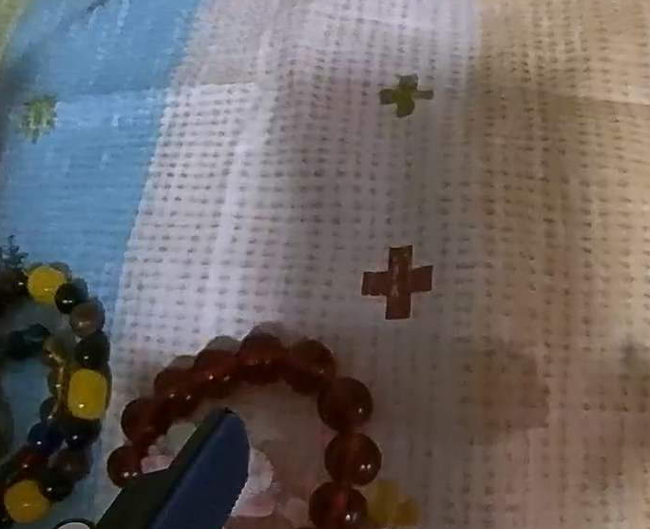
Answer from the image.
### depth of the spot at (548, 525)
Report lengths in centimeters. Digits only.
12.2

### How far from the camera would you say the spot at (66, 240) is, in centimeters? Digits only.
18.3

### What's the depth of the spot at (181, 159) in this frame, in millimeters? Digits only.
182

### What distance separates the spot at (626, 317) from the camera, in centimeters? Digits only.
13.6

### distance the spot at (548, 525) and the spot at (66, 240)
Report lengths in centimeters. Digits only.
16.7

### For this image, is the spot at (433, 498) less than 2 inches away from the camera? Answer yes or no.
No

